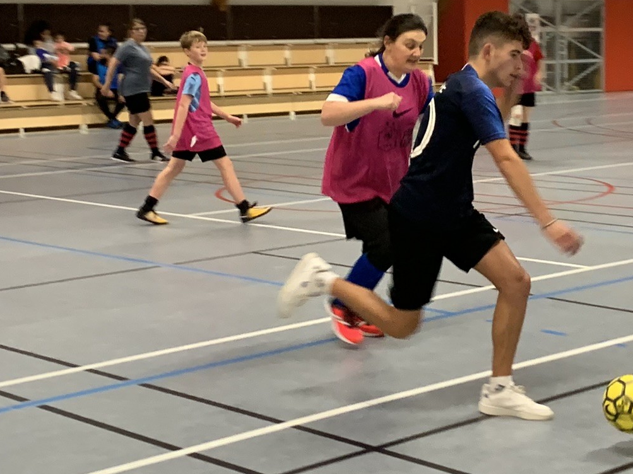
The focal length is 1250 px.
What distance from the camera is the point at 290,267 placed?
9310 millimetres

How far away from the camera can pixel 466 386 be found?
19.7 ft

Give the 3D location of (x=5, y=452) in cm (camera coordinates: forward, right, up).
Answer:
(529, -126, -87)

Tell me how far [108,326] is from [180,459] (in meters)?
2.60

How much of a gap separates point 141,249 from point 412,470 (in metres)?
5.86

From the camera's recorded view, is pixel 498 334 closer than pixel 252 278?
Yes

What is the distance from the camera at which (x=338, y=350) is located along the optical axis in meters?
6.85

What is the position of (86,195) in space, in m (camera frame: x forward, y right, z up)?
(14.08, -2.53, 0.47)

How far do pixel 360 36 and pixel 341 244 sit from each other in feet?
67.6

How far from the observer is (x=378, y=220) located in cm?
687

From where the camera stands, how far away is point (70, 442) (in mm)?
5361

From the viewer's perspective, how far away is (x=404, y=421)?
5469 mm

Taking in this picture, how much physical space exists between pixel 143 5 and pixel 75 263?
1824 cm

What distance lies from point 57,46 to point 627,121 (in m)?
11.2

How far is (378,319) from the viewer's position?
232 inches

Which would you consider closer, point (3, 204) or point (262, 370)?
point (262, 370)

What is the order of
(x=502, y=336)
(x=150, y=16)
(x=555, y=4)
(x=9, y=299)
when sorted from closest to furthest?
(x=502, y=336) → (x=9, y=299) → (x=150, y=16) → (x=555, y=4)

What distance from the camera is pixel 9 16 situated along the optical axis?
83.6 feet

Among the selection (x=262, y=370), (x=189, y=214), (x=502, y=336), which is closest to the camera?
(x=502, y=336)

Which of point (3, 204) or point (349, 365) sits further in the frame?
point (3, 204)

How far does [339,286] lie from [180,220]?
606 cm

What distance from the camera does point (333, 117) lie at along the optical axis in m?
6.24

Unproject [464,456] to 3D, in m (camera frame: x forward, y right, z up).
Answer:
(4.98, 0.59, -0.86)
